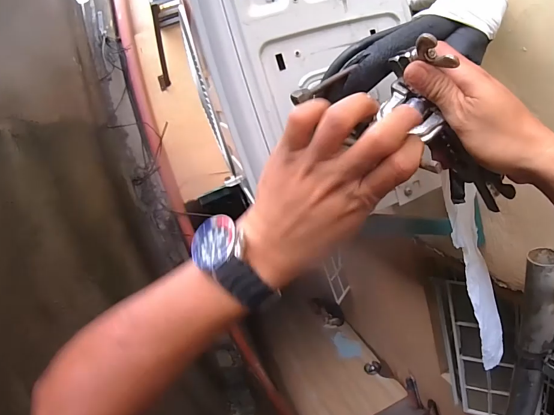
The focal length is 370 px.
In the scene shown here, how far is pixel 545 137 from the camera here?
20.3cm

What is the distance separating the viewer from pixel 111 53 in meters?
2.10

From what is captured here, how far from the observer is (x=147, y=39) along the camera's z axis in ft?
7.68

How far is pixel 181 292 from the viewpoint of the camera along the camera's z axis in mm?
253

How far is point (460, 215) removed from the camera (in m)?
0.38

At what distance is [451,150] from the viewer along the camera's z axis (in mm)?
295

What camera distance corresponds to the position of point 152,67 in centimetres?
240.1

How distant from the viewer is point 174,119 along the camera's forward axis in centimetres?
241.4

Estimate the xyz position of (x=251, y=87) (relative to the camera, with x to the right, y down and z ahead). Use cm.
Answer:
(-2.7, -11.3, 33.9)

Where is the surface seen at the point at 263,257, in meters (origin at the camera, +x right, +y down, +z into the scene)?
(-0.010, 0.036, 0.265)

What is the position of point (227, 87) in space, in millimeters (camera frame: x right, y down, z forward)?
(-52, -116, 350)

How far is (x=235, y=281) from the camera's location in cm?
25.0
